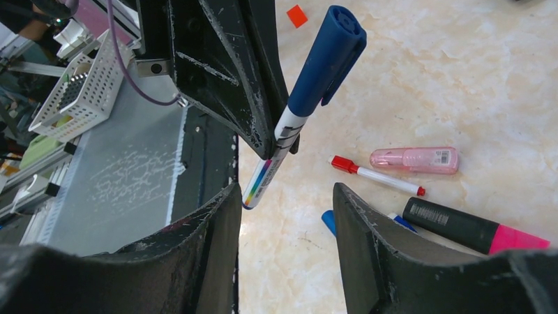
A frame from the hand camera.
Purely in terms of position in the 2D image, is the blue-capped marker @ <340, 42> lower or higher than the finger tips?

The blue-capped marker @ <340, 42> is higher in the 2D image.

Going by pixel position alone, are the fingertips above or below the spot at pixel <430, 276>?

In the photo, the fingertips are above the spot at pixel <430, 276>.

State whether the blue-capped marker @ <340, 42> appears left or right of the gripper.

From what I can see, right.

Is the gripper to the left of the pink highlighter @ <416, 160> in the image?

Yes.

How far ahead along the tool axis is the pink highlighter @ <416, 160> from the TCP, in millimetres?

The pink highlighter @ <416, 160>: 102 mm.

